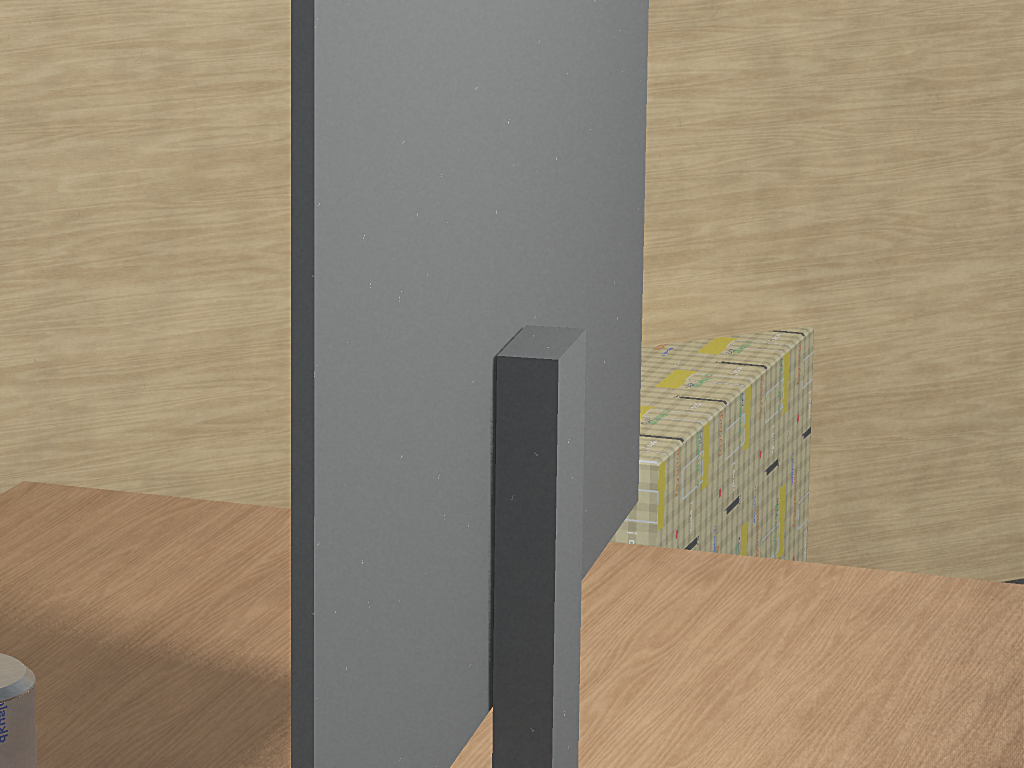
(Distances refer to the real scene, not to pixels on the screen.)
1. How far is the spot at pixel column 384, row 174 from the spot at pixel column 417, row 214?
About 0.05 meters, straight-line.
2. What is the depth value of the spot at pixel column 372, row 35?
Approximately 1.38 meters.
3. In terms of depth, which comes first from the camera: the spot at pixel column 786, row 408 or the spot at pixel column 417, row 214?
That would be the spot at pixel column 417, row 214.
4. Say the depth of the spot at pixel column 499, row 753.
Estimated at 1.65 meters.
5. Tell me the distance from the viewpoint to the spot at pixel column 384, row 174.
About 1.41 meters from the camera.
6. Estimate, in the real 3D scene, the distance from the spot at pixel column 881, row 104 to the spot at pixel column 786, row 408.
I'd say 0.39 meters.
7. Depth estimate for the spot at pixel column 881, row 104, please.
Roughly 4.85 meters.
